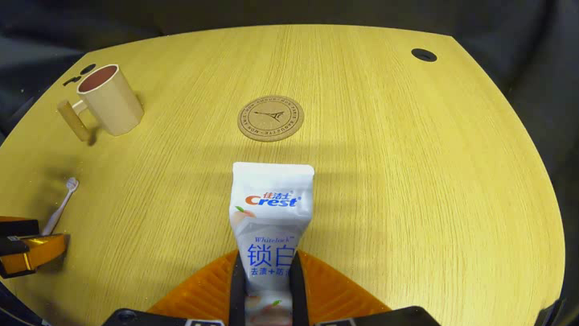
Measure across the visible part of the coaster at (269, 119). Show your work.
Real size ≈ 9.1 cm
Edge pixels: (238, 119), (302, 119)
Apparent size = 302 − 238 = 64 px
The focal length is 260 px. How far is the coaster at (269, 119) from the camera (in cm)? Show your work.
Depth = focal length × real size / apparent size = 260 × 9.1 / 64 = 37.0 cm
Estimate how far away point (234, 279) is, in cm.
10.9
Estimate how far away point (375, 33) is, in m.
0.50
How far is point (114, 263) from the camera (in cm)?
23.0
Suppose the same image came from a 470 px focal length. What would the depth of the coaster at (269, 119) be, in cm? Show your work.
Depth = focal length × real size / apparent size = 470 × 9.1 / 64 = 66.8 cm
